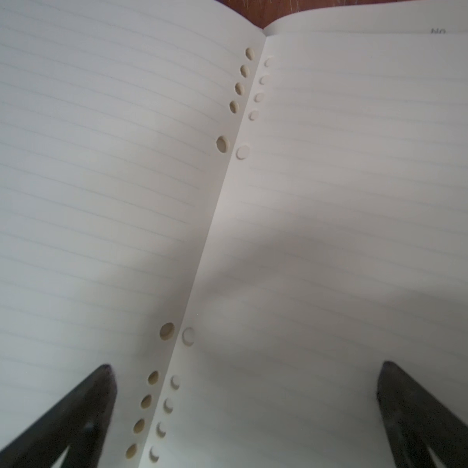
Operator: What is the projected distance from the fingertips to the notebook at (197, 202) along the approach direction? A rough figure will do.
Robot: ~6 centimetres.
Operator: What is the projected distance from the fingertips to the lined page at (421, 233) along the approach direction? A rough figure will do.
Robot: ~3 centimetres.
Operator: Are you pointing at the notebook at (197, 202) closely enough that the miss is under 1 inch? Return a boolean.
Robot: False
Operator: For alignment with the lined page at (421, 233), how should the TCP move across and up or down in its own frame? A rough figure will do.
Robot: 7 centimetres right, 4 centimetres up.
